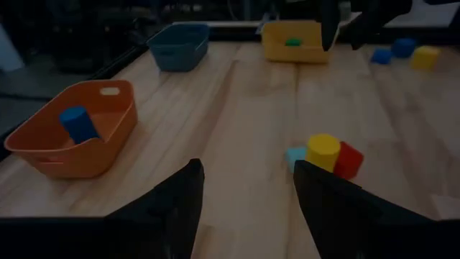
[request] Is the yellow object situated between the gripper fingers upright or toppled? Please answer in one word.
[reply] Upright
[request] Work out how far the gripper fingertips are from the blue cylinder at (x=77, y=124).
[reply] 0.260 metres
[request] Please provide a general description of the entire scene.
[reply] The image shows a dimly lit wooden work surface viewed from behind two dark gripper fingers. Several brightly coloured objects and open plastic containers are placed on the surface. Another dark object, resembling part of a mechanism, extends into view at the upper right.
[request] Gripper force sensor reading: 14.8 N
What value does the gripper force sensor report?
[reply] 14.8 N
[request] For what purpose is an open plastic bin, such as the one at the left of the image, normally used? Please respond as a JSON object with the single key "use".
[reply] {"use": "storing and sorting small items"}
